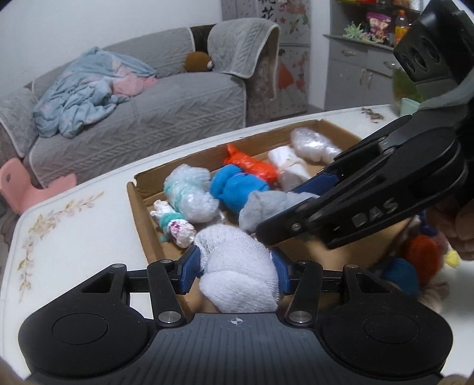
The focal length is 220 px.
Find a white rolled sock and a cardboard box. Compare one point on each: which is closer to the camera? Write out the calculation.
White rolled sock: at (238, 268), depth ≈ 11.6 cm
Cardboard box: at (139, 207), depth ≈ 20.7 cm
Depths: 11.6 < 20.7
Answer: white rolled sock
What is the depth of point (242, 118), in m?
1.14
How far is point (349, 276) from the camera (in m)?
0.09
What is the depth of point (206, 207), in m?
0.23
